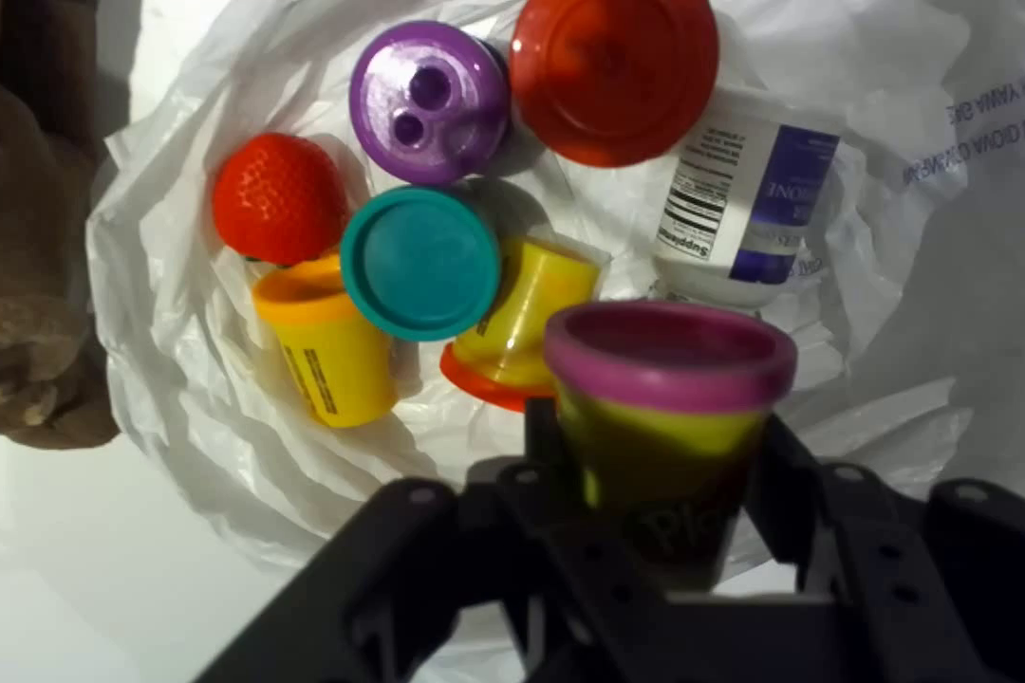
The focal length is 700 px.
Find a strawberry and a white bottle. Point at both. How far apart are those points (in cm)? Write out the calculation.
Strawberry: pixel (278, 200), depth ≈ 22.9 cm
White bottle: pixel (737, 204), depth ≈ 21.2 cm
Offset in the image plane ≈ 14.6 cm
Depth offset = 22.9 − 21.2 = 1.7 cm
Total distance = √(offset in the image plane² + depth offset²) = √(14.6² + 1.7²) = 14.7 cm
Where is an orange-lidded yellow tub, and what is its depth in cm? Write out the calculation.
Position in the image: (339, 355)
Edges: (291, 266), (375, 421)
Apparent span = √((375 − 291)² + (421 − 266)²) = 176 px
Real span ≈ 6.4 cm
Depth = focal length × real span ÷ apparent span = 700 × 6.4 ÷ 176 = 25.5 cm
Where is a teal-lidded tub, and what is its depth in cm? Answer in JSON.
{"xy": [420, 264], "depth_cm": 22.2}
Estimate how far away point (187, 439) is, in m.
0.25
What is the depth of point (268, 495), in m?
0.24
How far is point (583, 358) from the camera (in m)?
0.13
